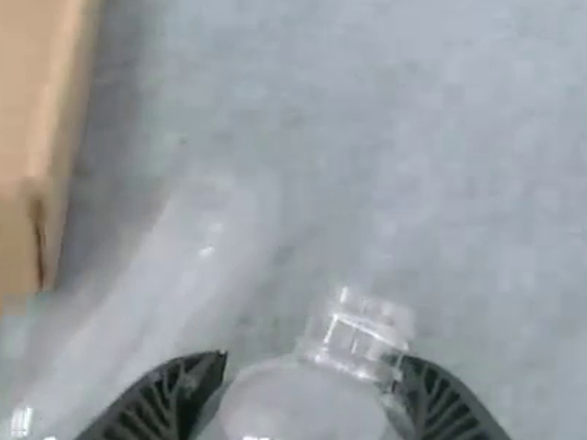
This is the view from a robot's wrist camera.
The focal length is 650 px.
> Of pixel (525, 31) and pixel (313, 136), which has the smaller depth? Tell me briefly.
I'd say pixel (313, 136).
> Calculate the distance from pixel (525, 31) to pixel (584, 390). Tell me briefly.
They're about 19.1 centimeters apart.
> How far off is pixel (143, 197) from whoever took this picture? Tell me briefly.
About 23.1 centimeters from the camera.
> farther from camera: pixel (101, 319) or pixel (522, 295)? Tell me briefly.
Pixel (522, 295) is the farther one.
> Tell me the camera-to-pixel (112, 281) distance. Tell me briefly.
21.2 centimeters or so.
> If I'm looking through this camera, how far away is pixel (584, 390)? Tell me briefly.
Close to 22.9 centimeters.
